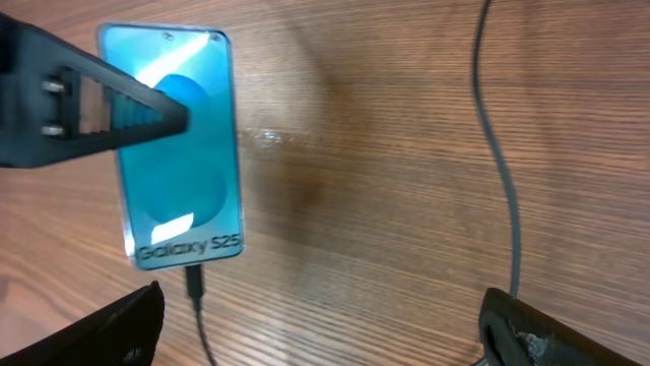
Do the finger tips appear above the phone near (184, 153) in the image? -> nope
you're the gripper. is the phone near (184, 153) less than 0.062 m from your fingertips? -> nope
